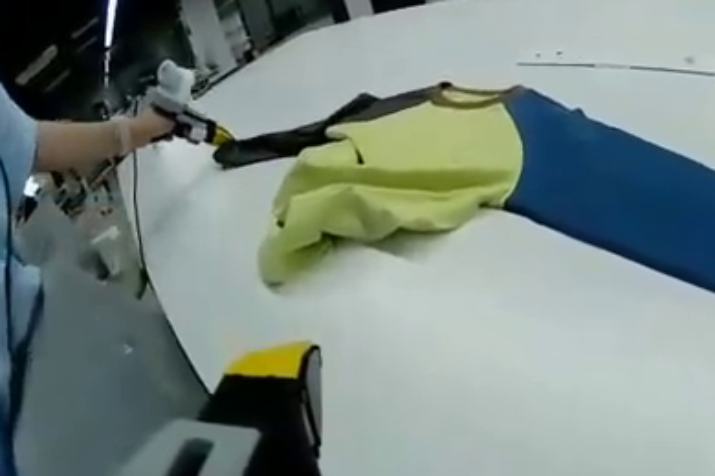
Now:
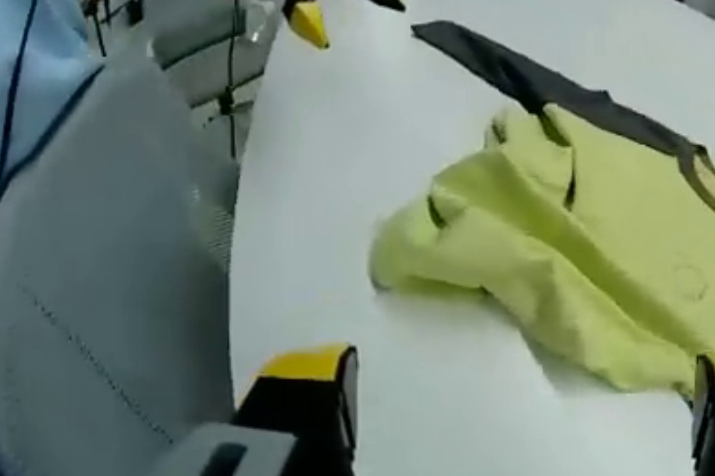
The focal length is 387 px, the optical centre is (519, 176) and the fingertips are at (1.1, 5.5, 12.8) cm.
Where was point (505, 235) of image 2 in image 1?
[316, 194]
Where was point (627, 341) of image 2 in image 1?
[436, 203]
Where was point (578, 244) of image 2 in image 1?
[370, 175]
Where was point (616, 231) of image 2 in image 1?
[401, 160]
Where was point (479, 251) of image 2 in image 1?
[306, 213]
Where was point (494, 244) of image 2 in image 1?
[312, 202]
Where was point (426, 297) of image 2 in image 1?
[302, 271]
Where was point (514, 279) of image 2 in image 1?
[335, 211]
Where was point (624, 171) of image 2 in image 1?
[394, 130]
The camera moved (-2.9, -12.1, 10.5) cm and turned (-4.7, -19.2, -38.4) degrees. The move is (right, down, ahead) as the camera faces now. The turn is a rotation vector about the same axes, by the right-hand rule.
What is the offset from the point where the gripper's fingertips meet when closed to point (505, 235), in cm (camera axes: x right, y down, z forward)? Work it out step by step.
In image 1: (316, 194)
Lens distortion: too large to triangulate
Estimated depth ≈ 22.5 cm
Right of the camera = (x - centre x) * depth / focal length = (505 - 519) * 22.5 / 387 = -0.8 cm
Down from the camera = (y - centre y) * depth / focal length = (235 - 176) * 22.5 / 387 = 3.4 cm
Offset = (right, down, depth) - fingertips = (-0.8, 3.4, 22.5) - (1.1, 5.5, 12.8) = (-1.9, -2.1, 9.7) cm
Is that point where the fingertips would close? no
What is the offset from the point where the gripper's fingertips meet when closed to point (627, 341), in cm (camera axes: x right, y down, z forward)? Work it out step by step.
In image 1: (436, 203)
Lens distortion: too large to triangulate
Estimated depth ≈ 21.9 cm
Right of the camera ≈ 6.7 cm
Down from the camera ≈ 10.3 cm
Offset = (right, down, depth) - fingertips = (6.7, 10.3, 21.9) - (1.1, 5.5, 12.8) = (5.6, 4.8, 9.1) cm
Is that point where the fingertips would close? no
